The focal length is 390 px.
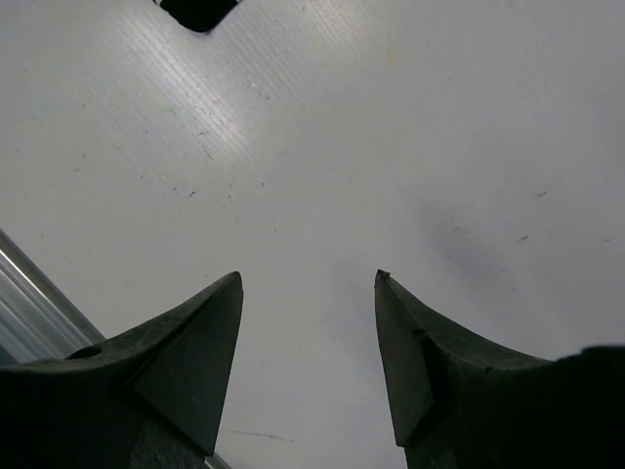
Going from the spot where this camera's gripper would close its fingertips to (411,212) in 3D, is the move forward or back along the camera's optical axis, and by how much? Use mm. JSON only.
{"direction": "forward", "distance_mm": 156}

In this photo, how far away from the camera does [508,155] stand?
283 millimetres

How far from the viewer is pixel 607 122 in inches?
10.54

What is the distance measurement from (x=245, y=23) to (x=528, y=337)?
0.337 m

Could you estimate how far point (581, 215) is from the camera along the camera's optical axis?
0.288 m

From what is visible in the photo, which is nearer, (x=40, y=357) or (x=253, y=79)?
(x=253, y=79)

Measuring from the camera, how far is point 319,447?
1.266ft

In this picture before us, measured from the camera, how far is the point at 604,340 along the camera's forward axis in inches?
12.30

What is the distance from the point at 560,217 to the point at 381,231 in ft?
0.445

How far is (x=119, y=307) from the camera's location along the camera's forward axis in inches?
14.60

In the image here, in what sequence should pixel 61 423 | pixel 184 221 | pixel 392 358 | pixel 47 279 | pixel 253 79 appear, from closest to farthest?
1. pixel 61 423
2. pixel 392 358
3. pixel 253 79
4. pixel 184 221
5. pixel 47 279

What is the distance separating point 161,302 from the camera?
1.188 feet

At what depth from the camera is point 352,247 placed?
0.320 meters

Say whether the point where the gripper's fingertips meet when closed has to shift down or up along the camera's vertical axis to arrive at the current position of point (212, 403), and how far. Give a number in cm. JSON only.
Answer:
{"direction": "down", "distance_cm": 3.1}

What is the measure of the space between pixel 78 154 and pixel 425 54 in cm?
29.7

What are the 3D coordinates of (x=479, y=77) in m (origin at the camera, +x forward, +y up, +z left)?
(0.271, 0.110, -0.113)

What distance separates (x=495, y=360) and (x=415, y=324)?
27 millimetres

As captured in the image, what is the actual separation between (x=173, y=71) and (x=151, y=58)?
2.0 centimetres

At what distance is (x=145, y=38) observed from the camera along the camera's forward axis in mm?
295

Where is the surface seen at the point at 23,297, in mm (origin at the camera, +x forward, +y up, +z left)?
(380, -65, 297)

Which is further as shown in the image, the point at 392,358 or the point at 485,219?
the point at 485,219

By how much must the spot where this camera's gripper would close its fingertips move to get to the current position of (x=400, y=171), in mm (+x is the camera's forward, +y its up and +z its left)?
(148, 66, -68)

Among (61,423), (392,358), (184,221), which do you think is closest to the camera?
(61,423)

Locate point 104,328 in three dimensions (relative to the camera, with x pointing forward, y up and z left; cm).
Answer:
(38.1, -9.6, 21.7)

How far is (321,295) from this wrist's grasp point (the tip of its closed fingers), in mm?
191

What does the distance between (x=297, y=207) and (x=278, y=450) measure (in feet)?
0.851

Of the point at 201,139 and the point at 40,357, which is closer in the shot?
the point at 201,139
